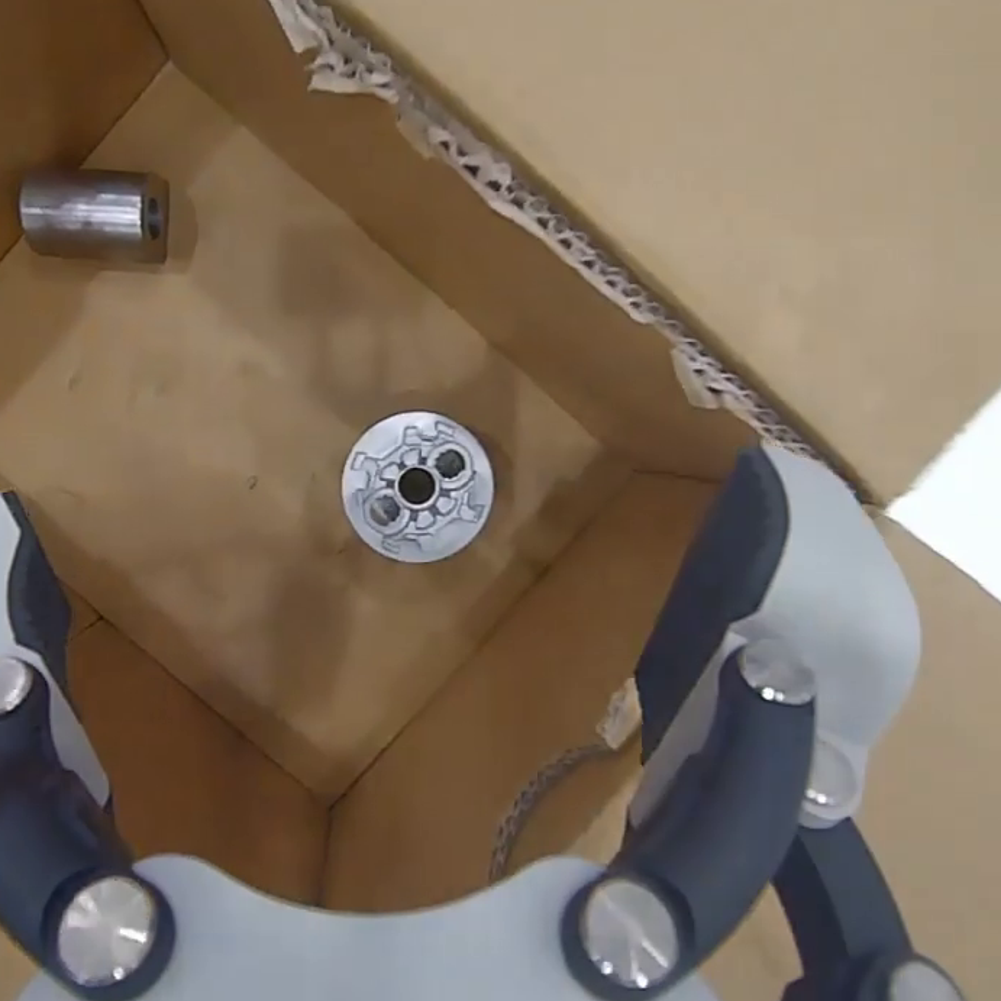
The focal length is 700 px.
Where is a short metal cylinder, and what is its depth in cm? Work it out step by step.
Position in the image: (115, 218)
Endpoints: (19, 211), (168, 220)
Size in the image = sqrt((168 - 19)**2 + (220 - 211)**2) = 149 px
True size ~ 6.0 cm
Depth = focal length * true size / size in the image = 700 * 6.0 / 149 = 28.2 cm
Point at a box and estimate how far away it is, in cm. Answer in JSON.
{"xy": [572, 80], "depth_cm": 16.4}
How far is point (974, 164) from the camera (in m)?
0.16
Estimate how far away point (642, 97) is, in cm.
16.4
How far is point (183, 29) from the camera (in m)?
0.26
